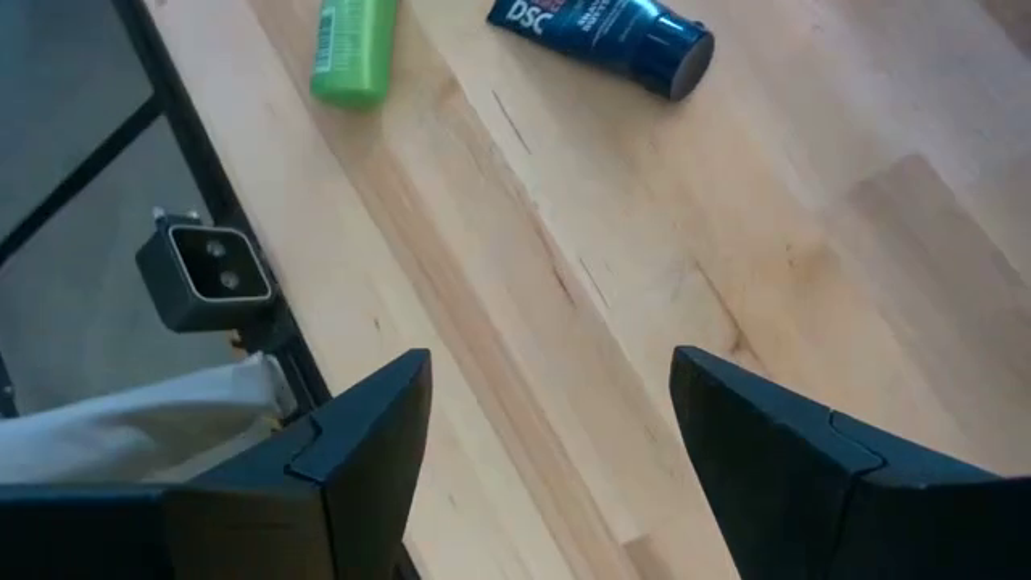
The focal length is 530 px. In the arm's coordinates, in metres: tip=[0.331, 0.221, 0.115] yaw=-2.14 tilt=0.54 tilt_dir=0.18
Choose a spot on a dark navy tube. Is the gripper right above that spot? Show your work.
Dark navy tube: at (624, 34)
Going straight down, the gripper lands at: (648, 340)
Gap right in the image ~ -0.006 m
Gap up in the image ~ 0.124 m
Image right, in the arm's axes = (cos(yaw), sin(yaw)) = (cos(-2.14), sin(-2.14)) = (-0.539, -0.842)
Image up, in the arm's axes = (-sin(yaw), cos(yaw)) = (0.842, -0.539)
Move = gap right * image right + gap up * image up = -0.006 * (-0.539, -0.842) + 0.124 * (0.842, -0.539) = (0.108, -0.062) m
New position = tip + move = (0.331, 0.221) + (0.108, -0.062) = (0.439, 0.159) m
Length of the move = sqrt(0.108**2 + (-0.062)**2) = 0.125 m
Lined up (within 0.02 m)? 0.125 >= 0.02, so no
